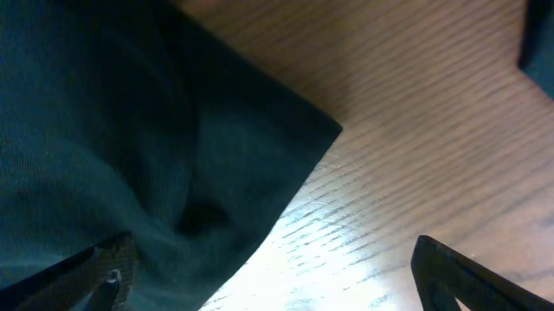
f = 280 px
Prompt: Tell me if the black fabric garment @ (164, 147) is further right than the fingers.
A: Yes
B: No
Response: B

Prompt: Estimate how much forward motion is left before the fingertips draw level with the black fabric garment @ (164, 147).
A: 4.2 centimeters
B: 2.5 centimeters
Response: A

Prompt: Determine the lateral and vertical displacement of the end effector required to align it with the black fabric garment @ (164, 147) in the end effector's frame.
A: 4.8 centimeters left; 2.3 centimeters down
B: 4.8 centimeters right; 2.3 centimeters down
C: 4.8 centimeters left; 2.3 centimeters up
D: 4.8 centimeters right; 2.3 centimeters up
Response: C

